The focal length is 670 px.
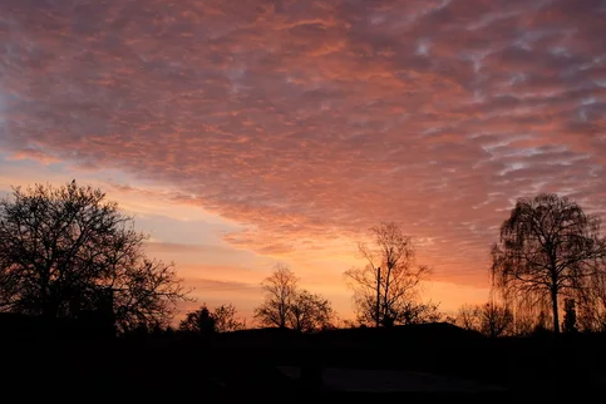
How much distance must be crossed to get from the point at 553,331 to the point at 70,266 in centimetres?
3042

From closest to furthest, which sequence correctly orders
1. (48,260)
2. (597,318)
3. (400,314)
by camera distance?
(597,318), (48,260), (400,314)

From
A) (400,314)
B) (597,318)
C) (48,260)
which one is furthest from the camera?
(400,314)

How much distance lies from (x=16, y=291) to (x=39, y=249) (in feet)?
9.48

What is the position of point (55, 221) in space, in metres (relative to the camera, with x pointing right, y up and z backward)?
(-15.50, -1.22, -41.96)

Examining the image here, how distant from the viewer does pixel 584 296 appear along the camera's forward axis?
43939mm

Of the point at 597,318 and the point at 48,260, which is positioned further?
the point at 48,260

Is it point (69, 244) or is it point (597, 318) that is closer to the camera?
point (597, 318)

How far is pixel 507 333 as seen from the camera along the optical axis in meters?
68.7

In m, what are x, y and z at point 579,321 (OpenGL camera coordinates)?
(16.68, -7.24, -41.05)

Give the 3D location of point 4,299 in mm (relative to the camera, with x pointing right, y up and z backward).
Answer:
(-17714, -5767, -39674)

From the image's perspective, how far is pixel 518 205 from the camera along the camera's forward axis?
4753 cm

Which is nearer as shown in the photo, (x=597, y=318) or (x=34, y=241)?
(x=597, y=318)

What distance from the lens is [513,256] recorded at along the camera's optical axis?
46387 millimetres

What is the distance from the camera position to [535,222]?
46489 mm

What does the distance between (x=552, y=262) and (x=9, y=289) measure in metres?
34.8

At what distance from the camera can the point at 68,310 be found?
135 feet

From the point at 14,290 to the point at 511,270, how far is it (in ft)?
105

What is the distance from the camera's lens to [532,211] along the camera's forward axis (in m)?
46.8

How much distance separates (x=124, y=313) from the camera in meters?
43.5

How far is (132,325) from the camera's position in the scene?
43559 millimetres

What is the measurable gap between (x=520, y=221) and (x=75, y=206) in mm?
29965

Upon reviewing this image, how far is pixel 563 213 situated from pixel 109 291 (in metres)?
30.7
